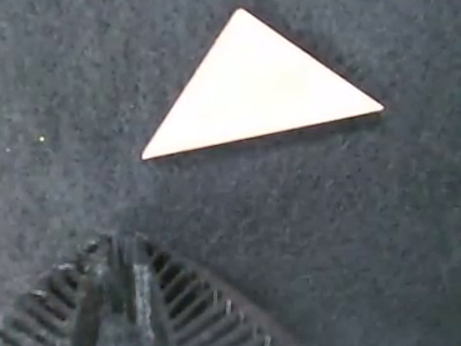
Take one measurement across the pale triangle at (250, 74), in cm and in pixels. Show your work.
Real span ~ 2.6 cm
Opposite edges: (237, 10), (263, 135)
Span in the image = sqrt((263 - 237)**2 + (135 - 10)**2) = 128 px
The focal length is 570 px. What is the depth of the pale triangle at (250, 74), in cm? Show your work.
Distance = focal length * real span / span in the image = 570 * 2.6 / 128 = 11.6 cm
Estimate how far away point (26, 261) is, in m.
0.126
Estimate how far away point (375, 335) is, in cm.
12.9
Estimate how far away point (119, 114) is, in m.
0.120
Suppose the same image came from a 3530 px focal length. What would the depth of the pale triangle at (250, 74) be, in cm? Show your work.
Distance = focal length * real span / span in the image = 3530 * 2.6 / 128 = 71.7 cm
